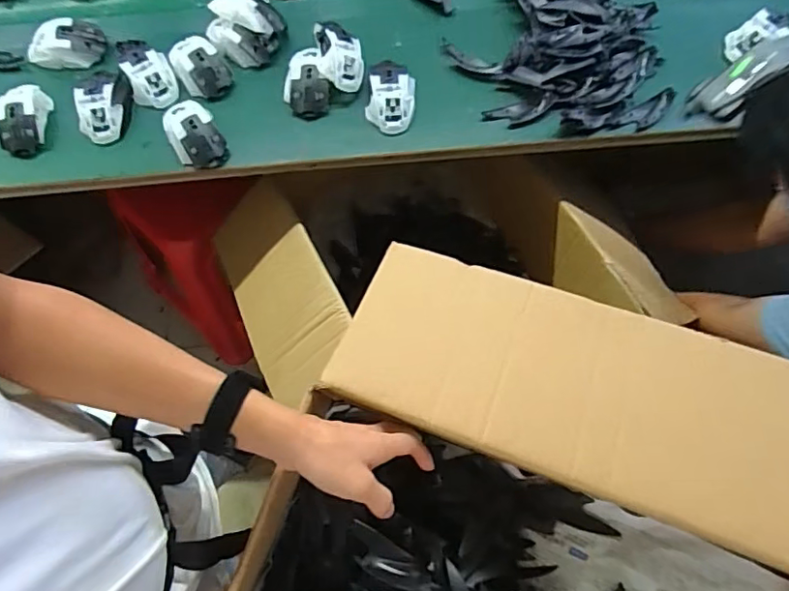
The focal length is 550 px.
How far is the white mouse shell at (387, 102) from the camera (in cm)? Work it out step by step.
Endpoints: (394, 62), (387, 135)
Real span: about 10.4 cm
Span in pixels = sqrt((394 - 387)^2 + (135 - 62)^2) = 73 px
Distance = focal length * real span / span in pixels = 550 * 10.4 / 73 = 78.4 cm
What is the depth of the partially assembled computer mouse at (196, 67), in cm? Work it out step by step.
Endpoints: (183, 39), (222, 97)
Real span: about 10.2 cm
Span in pixels = sqrt((222 - 183)^2 + (97 - 39)^2) = 70 px
Distance = focal length * real span / span in pixels = 550 * 10.2 / 70 = 80.1 cm
